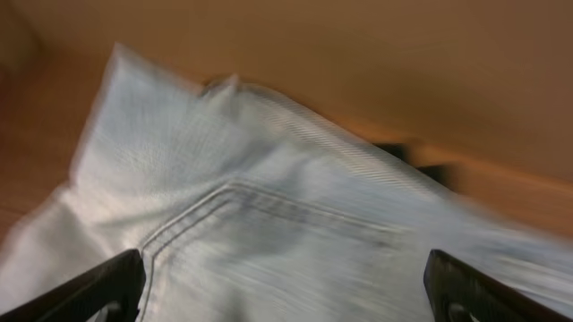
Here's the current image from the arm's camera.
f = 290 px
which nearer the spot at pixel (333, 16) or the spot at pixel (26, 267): the spot at pixel (26, 267)
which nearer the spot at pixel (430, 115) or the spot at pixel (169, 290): the spot at pixel (169, 290)
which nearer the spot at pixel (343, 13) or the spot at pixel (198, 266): the spot at pixel (198, 266)
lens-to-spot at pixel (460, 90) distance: 0.210 m
